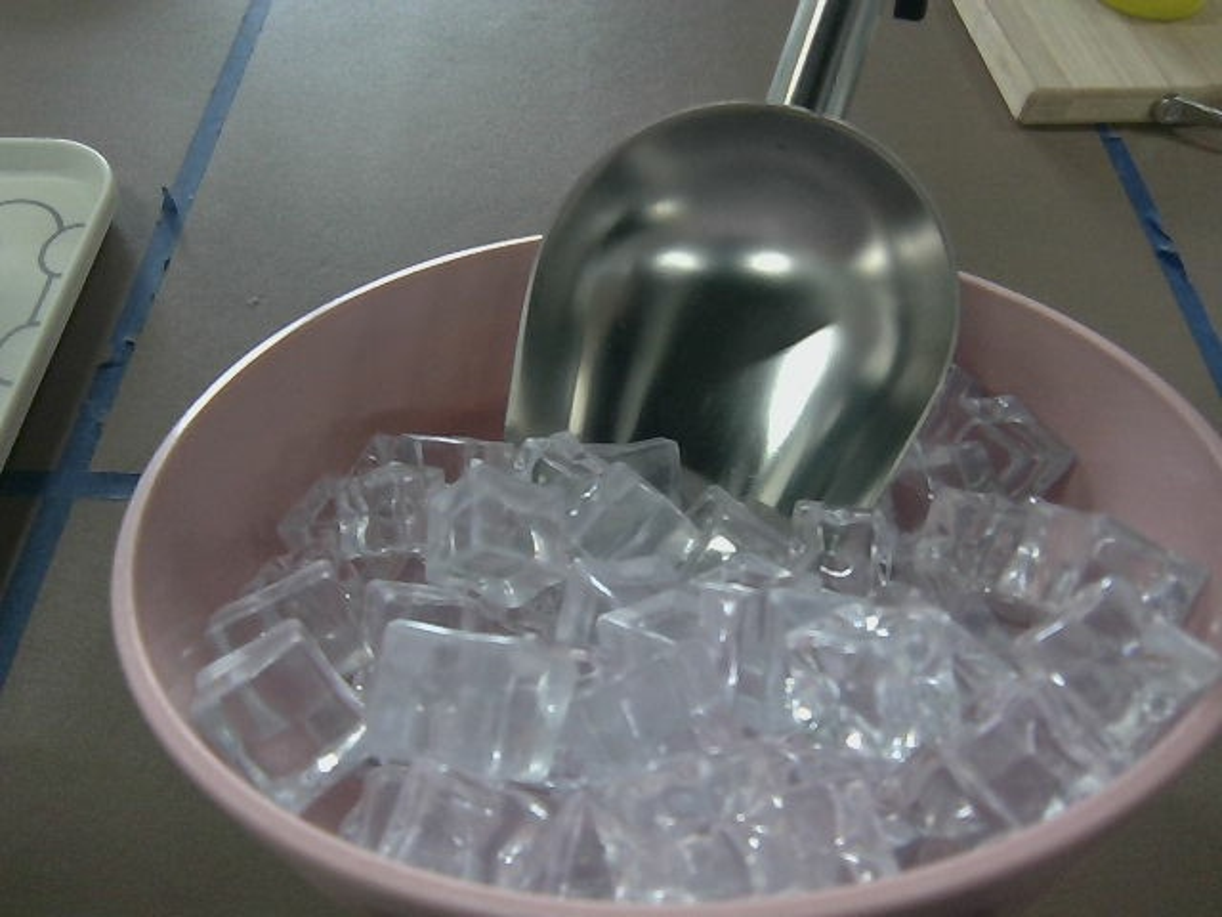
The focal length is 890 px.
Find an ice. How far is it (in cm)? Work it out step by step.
Position in the image: (273, 707)
Endpoints: (231, 652), (333, 783)
Apparent span = √((333 − 231)² + (783 − 652)²) = 166 px
Actual span ≈ 3.3 cm
Depth = focal length × actual span / apparent span = 890 × 3.3 / 166 = 17.7 cm
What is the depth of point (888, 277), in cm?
19.5
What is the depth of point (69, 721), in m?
0.242
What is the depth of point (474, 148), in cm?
38.1
